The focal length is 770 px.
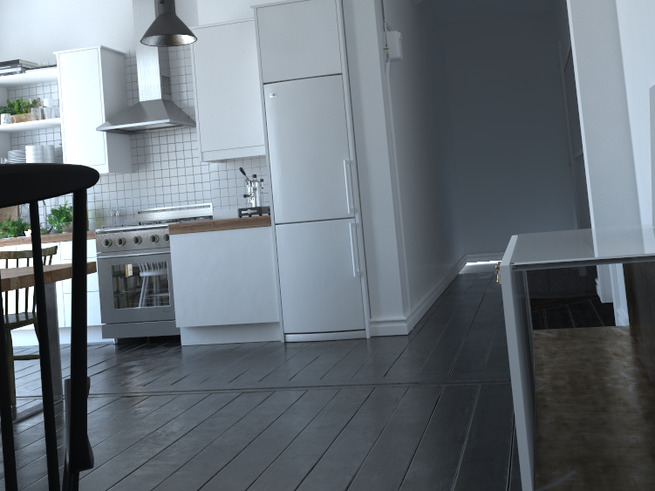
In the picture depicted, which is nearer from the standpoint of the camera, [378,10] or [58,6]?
[378,10]

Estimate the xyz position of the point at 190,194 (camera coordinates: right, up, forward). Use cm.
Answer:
(-114, 43, 646)

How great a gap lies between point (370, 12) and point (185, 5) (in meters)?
1.95

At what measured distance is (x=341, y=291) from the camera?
5291 mm

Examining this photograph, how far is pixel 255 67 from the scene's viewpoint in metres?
5.68

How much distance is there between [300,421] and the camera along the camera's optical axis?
345 cm

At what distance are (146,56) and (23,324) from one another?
269 centimetres

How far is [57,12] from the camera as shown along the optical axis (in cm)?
667

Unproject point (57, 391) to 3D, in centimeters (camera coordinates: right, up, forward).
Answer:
(-145, -77, 432)

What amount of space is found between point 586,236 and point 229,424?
240 centimetres

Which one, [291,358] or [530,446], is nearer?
[291,358]

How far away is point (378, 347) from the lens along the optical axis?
4929 millimetres

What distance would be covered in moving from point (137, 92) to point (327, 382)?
11.6 ft

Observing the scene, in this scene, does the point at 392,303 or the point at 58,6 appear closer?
the point at 392,303

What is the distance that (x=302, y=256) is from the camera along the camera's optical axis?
17.5 feet

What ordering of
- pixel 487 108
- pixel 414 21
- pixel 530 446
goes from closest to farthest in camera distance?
1. pixel 414 21
2. pixel 530 446
3. pixel 487 108

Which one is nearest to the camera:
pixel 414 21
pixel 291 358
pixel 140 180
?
pixel 291 358

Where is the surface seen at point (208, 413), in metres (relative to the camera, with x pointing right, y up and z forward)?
(-0.56, -0.78, 3.74)

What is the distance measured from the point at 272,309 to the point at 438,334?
1.16 metres

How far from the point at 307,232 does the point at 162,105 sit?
1.77 m

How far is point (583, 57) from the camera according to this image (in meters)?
3.46

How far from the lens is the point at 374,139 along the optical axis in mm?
5236

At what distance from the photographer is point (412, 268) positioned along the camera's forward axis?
5829mm
